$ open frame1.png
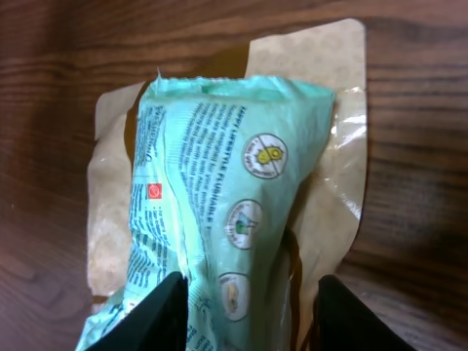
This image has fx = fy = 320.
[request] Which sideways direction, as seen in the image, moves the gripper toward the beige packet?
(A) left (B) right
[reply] (B)
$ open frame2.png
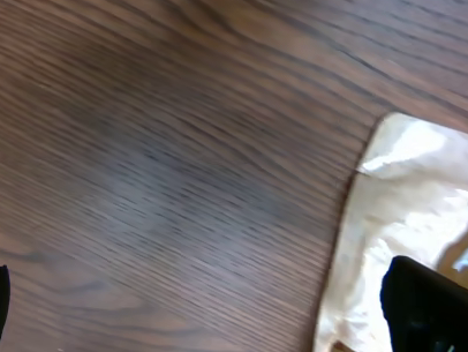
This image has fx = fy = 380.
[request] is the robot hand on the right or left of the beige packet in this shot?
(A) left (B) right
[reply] (A)
